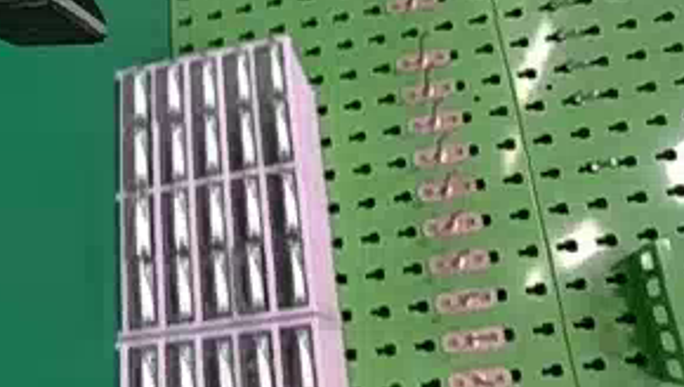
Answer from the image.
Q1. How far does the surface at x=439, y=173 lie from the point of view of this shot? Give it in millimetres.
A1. 698 mm.

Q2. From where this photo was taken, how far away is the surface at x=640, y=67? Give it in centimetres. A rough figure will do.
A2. 70 cm.

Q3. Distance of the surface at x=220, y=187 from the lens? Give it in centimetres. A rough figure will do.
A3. 58 cm.

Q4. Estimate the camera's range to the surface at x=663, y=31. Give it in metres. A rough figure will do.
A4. 0.71 m.

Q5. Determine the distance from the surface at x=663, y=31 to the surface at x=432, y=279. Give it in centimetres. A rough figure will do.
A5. 47 cm.

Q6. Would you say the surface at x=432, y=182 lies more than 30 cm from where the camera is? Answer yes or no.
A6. Yes.

